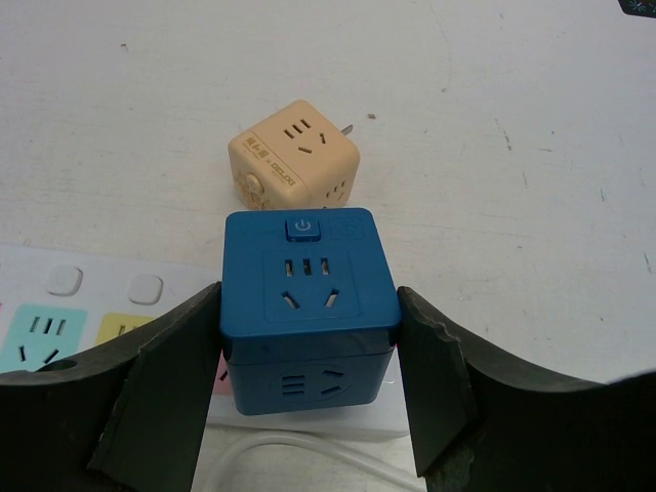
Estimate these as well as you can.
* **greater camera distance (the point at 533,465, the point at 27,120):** point at 27,120
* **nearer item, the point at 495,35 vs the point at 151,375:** point at 151,375
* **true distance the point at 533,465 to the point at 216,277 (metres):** 0.184
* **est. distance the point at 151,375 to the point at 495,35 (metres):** 0.426
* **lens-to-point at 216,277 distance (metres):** 0.217
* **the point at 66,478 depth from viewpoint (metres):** 0.063
